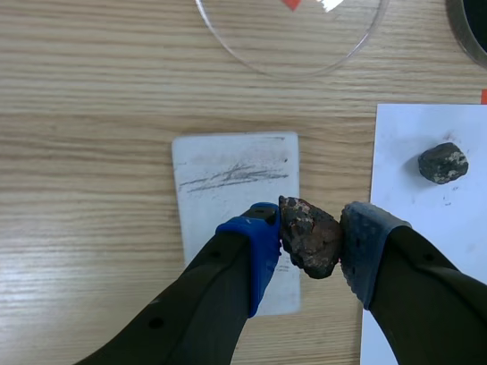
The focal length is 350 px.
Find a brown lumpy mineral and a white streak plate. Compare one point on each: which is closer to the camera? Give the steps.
Brown lumpy mineral: pixel (311, 244), depth: about 13.0 cm
White streak plate: pixel (235, 191), depth: about 17.6 cm
Depths: 13.0 < 17.6
Closer to the camera: brown lumpy mineral
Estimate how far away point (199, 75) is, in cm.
17.0
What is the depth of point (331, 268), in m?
0.137
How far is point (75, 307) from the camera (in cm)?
19.9
